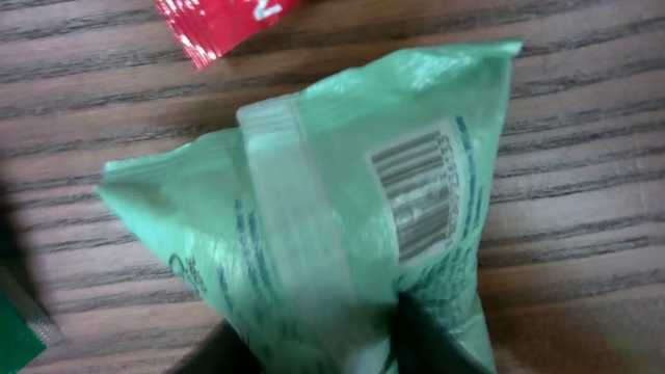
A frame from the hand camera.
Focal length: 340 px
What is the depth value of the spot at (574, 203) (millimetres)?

About 96 mm from the camera.

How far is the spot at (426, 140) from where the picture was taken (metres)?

Estimated at 0.065 m.

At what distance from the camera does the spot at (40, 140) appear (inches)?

I'd say 3.2 in.

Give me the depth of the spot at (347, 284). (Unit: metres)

I'd say 0.065 m.

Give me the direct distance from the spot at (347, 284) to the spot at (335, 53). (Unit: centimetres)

About 5.1 cm, straight-line.

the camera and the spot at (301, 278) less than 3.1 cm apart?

no

